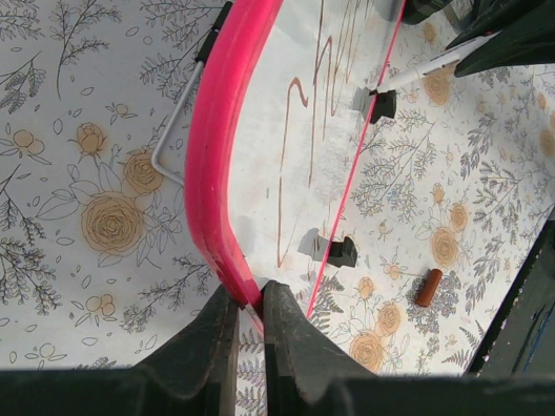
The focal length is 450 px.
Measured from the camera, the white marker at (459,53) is thirty centimetres away.
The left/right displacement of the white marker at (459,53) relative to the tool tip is fourteen centimetres to the right.
